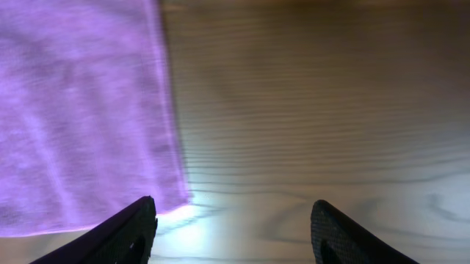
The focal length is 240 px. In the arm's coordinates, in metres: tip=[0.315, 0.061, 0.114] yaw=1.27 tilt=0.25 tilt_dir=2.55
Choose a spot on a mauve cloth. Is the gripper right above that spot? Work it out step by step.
Mauve cloth: pixel (90, 158)
Where the gripper would land: (223, 142)
Gap right in the picture ≈ -0.121 m
Gap up in the picture ≈ -0.012 m
Picture right, in the arm's axes = (cos(yaw), sin(yaw)) = (cos(1.27), sin(1.27)) = (0.296, 0.955)
Picture up, in the arm's axes = (-sin(yaw), cos(yaw)) = (-0.955, 0.296)
Move = gap right × picture right + gap up × picture up = -0.121 × (0.296, 0.955) + (-0.012) × (-0.955, 0.296) = (-0.024, -0.119) m
Target = tip + move = (0.315, 0.061) + (-0.024, -0.119) = (0.291, -0.058) m
Distance to move = √((-0.024)² + (-0.119)²) = 0.121 m
Lined up (within 0.02 m)? 0.121 ≥ 0.02, so no
